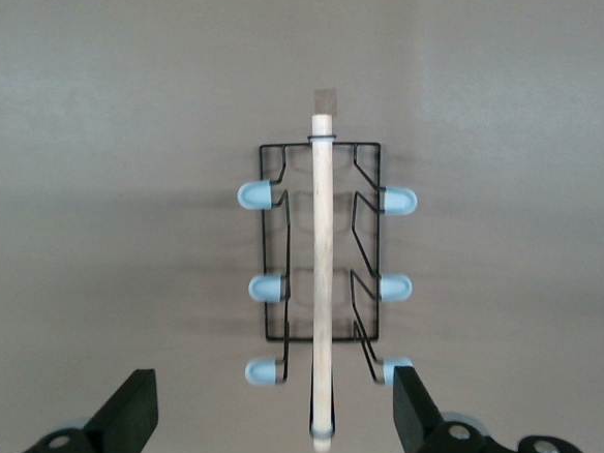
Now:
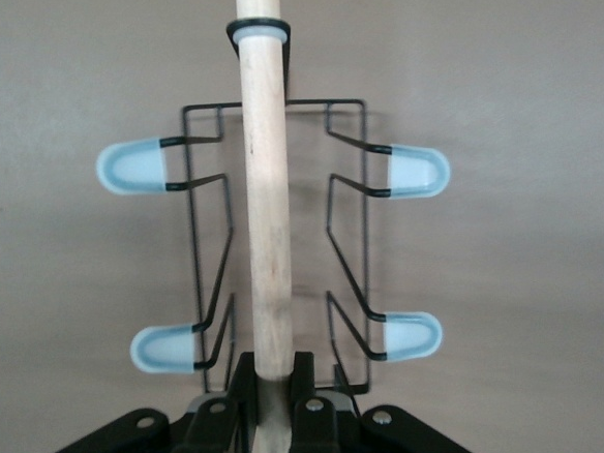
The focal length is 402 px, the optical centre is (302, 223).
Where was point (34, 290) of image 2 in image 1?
[145, 254]
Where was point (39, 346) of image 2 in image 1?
[149, 296]
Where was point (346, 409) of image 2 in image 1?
on the gripper
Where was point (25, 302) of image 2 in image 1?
[138, 263]
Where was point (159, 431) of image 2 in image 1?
on the gripper
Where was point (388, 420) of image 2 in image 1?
on the gripper
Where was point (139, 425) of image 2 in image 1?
on the gripper
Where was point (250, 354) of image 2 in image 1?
on the gripper
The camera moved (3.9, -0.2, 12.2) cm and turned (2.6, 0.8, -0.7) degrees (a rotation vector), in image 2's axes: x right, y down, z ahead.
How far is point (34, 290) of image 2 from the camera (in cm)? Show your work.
Match in image 1: (145, 254)
Lens distortion: small
Corrected for the turn = (145, 254) rotated by (-2.6, -0.8, 0.7) degrees = (137, 271)
Parallax in x = 137 - 34 = 103 px
Pixels from centre = 137 - 302 = -165 px
Depth = (focal length × move right - pixels from centre × move ahead) / parallax = (402 × 3.9 - (-165) × 12.2) / 103 = (1567.8 - (-2013)) / 103 = 3580.8 / 103 = 34.8 cm
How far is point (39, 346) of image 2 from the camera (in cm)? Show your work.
Match in image 1: (149, 296)
Lens distortion: small
Corrected for the turn = (149, 296) rotated by (-2.6, -0.8, 0.7) degrees = (140, 314)
Parallax in x = 140 - 39 = 101 px
Pixels from centre = 140 - 302 = -162 px
Depth = (focal length × move right - pixels from centre × move ahead) / parallax = (402 × 3.9 - (-162) × 12.2) / 101 = (1567.8 - (-1976.4)) / 101 = 3544.2 / 101 = 35.1 cm
